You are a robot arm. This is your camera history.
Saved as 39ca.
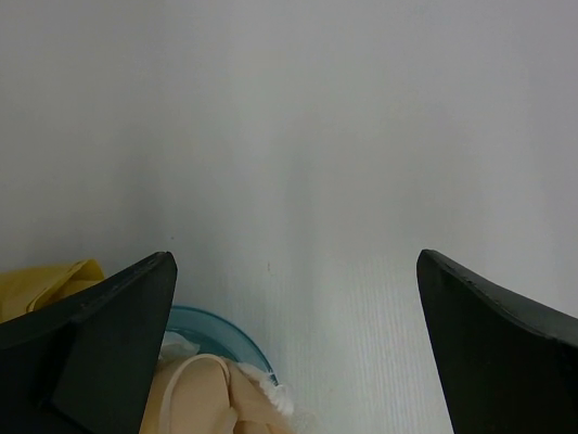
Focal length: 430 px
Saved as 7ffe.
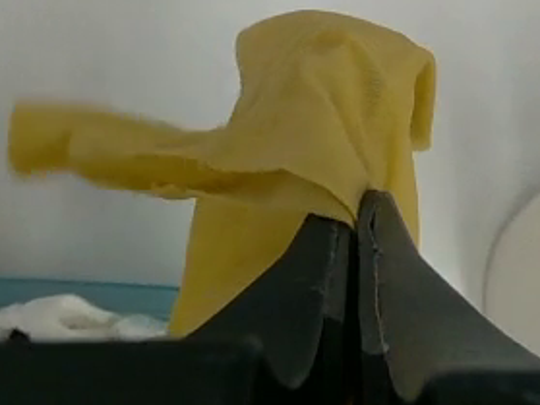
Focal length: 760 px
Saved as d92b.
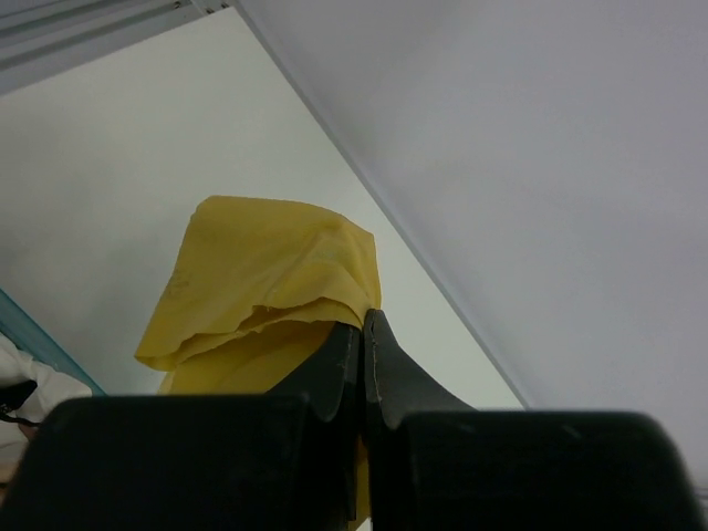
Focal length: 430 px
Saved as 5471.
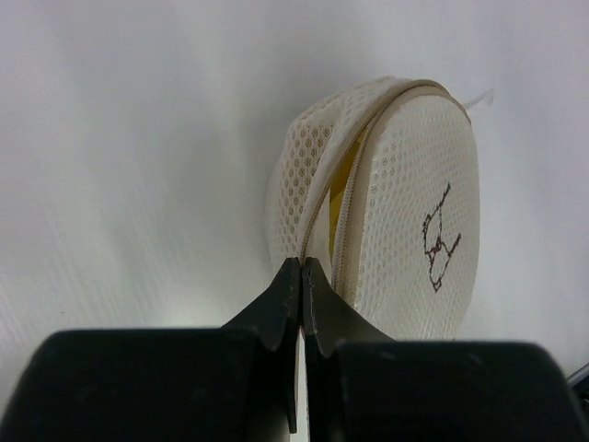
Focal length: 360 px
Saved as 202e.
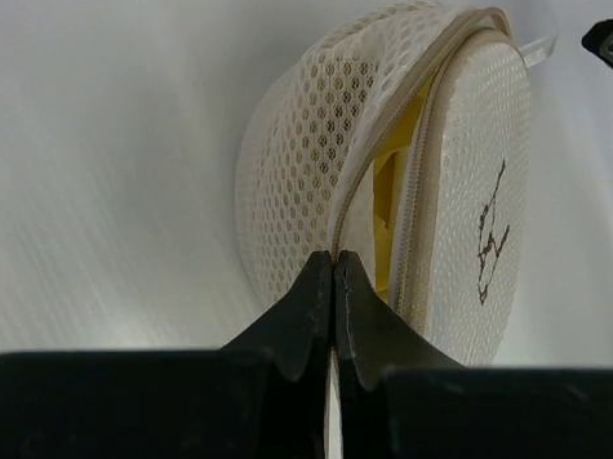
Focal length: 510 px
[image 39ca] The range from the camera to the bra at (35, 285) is 9.2 inches.
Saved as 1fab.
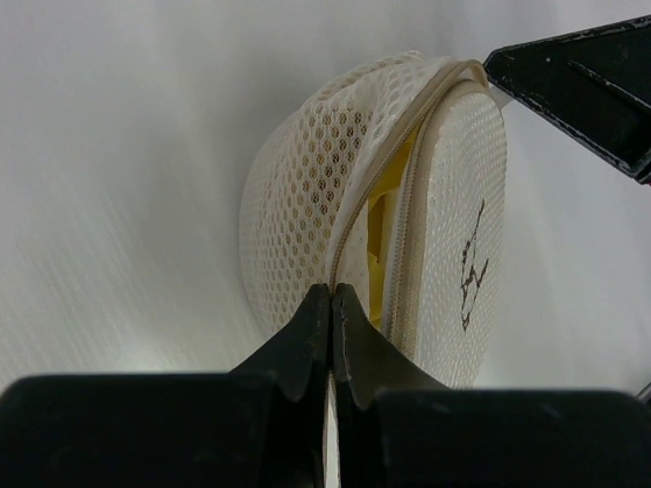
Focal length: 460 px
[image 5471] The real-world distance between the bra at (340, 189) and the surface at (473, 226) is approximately 4.6 inches.
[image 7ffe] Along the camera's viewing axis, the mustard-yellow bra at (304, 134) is 5.7 inches out.
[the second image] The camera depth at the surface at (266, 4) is 20.8 inches.
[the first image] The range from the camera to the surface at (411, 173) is 16.1 inches.
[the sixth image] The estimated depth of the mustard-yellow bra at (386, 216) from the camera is 5.2 inches.
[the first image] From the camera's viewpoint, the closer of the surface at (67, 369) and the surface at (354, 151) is the surface at (67, 369).
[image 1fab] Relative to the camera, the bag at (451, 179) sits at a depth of 5.5 inches.
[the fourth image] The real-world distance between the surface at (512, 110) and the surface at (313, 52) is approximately 8.2 inches.
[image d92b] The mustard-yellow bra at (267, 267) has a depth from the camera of 6.5 inches.
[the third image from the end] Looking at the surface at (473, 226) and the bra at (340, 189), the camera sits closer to the bra at (340, 189).
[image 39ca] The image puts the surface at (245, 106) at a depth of 15.4 inches.
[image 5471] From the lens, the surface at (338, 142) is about 5.2 inches away.
